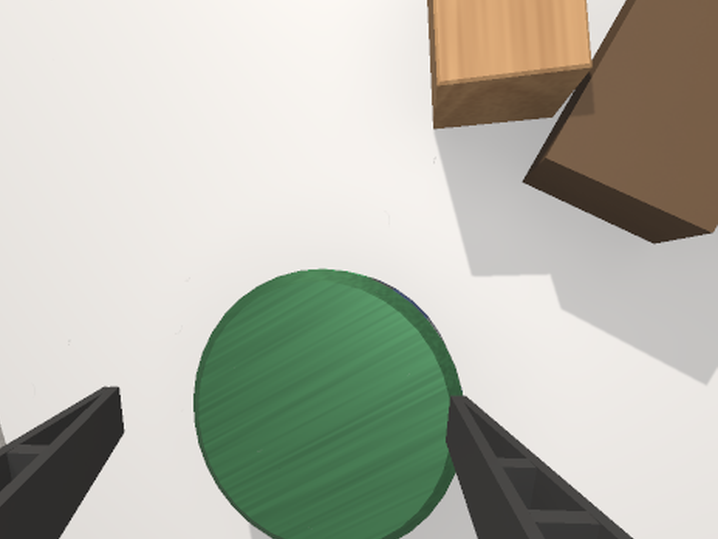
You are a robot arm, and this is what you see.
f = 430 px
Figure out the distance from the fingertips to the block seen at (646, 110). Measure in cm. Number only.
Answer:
12.8
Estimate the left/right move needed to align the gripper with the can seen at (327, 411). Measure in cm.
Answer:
right by 1.1
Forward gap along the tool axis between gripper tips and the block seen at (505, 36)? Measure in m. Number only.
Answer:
0.042
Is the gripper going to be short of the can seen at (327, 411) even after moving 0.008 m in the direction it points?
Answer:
Yes
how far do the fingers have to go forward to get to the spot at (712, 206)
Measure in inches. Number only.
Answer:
0.9
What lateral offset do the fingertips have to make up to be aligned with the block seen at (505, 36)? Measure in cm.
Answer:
right by 6.1
